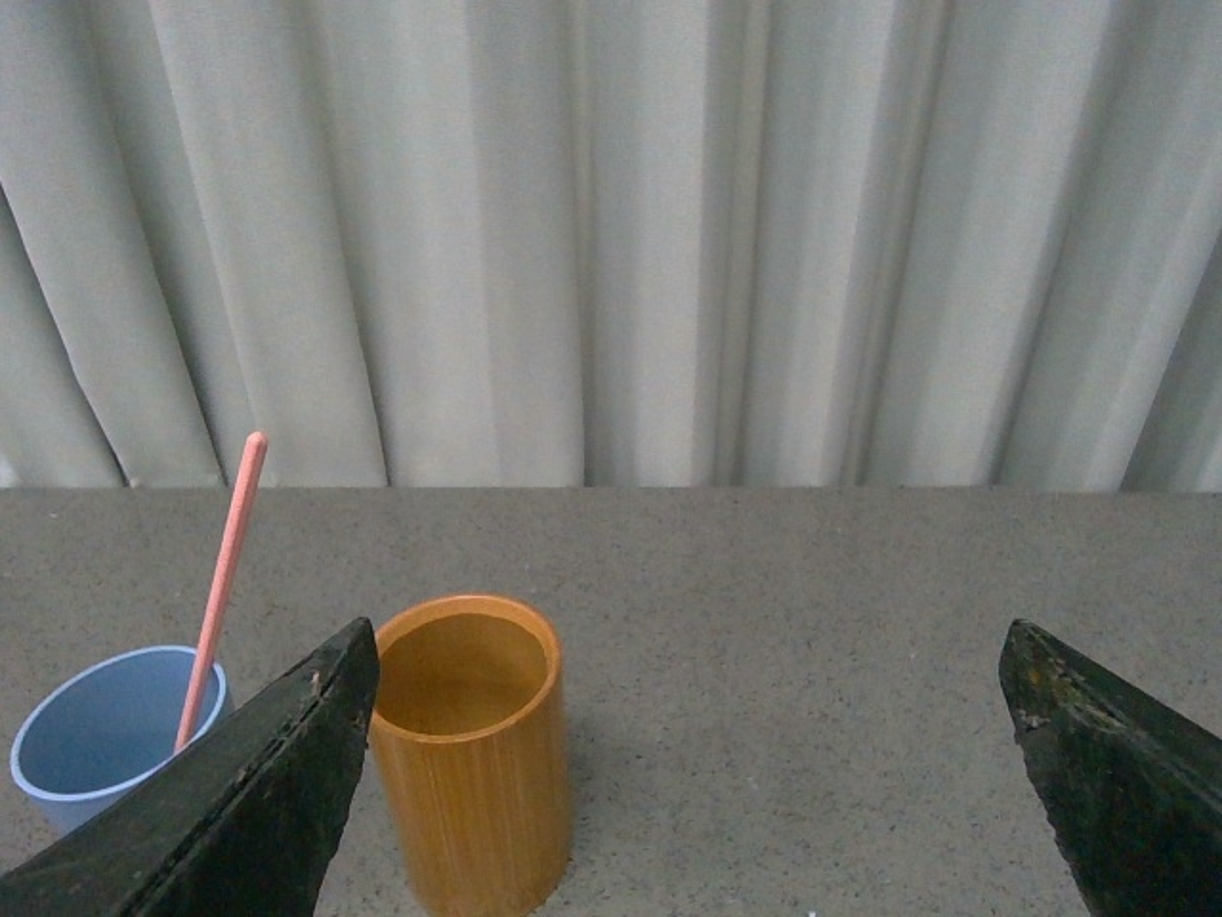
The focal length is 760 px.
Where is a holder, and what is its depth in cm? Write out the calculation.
Pixel: (468, 751)
Opposite edges: (376, 763), (565, 751)
Apparent span = sqrt((565 - 376)^2 + (763 - 751)^2) = 189 px
True span ≈ 7.5 cm
Depth = focal length * true span / apparent span = 760 * 7.5 / 189 = 30.2 cm
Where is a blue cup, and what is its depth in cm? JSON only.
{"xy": [105, 726], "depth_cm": 34.4}
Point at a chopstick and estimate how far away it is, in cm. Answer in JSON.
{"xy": [222, 587], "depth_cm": 31.0}
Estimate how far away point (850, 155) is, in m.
0.54
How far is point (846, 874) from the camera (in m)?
0.36
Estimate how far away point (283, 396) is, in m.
0.60
